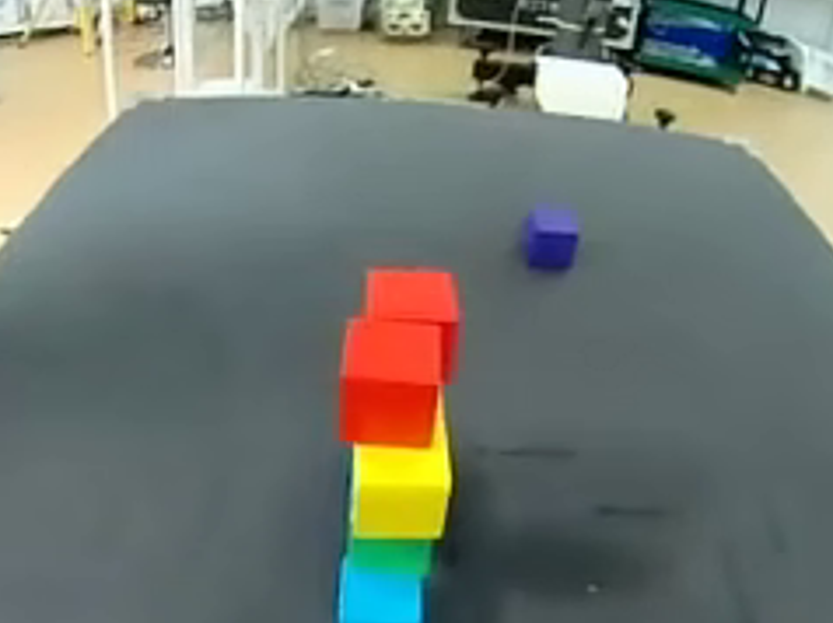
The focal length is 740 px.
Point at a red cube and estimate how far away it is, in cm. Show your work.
Pixel: (393, 362)
Edge pixels: (388, 446), (396, 324)
Apparent size = √((396 − 388)² + (446 − 324)²) = 122 px
Physical size ≈ 3.9 cm
Distance from the camera = focal length × physical size ÷ apparent size = 740 × 3.9 ÷ 122 = 23.7 cm
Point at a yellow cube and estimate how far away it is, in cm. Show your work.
Pixel: (400, 484)
Edge pixels: (351, 469), (449, 469)
Apparent size = 449 − 351 = 98 px
Physical size ≈ 3.1 cm
Distance from the camera = focal length × physical size ÷ apparent size = 740 × 3.1 ÷ 98 = 23.4 cm
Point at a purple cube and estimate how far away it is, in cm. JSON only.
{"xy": [547, 232], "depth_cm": 48.7}
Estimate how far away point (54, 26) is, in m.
3.365
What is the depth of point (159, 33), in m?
3.396
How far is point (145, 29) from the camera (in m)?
3.441
